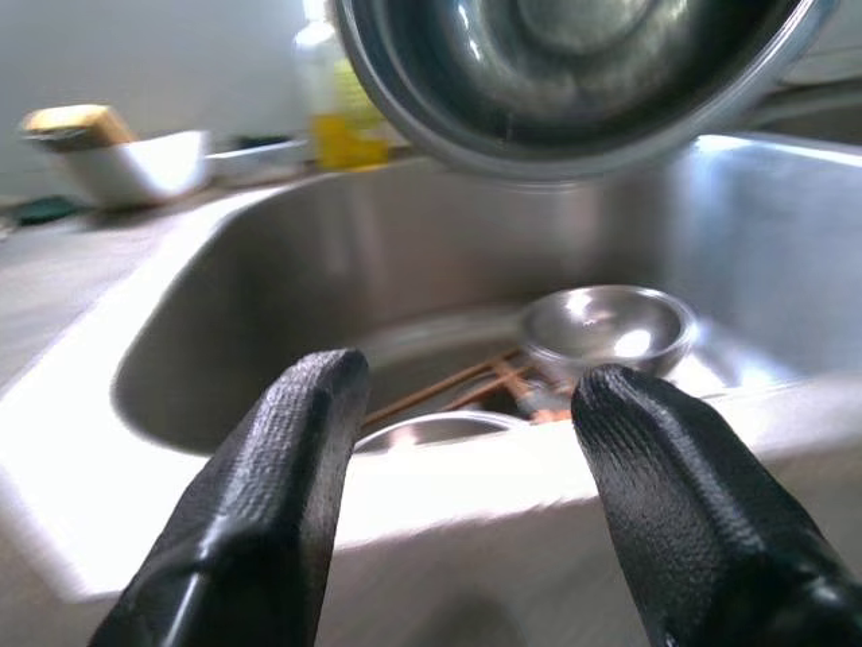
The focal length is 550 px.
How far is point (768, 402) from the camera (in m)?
0.139
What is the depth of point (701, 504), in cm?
6.4
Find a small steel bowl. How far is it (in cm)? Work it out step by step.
Pixel: (641, 329)
Edges: (521, 340), (695, 324)
Size in pixels = √((695 − 521)² + (340 − 324)²) = 175 px
Actual size ≈ 14.9 cm
Depth = focal length × actual size ÷ size in pixels = 550 × 14.9 ÷ 175 = 46.8 cm
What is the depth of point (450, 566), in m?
0.109
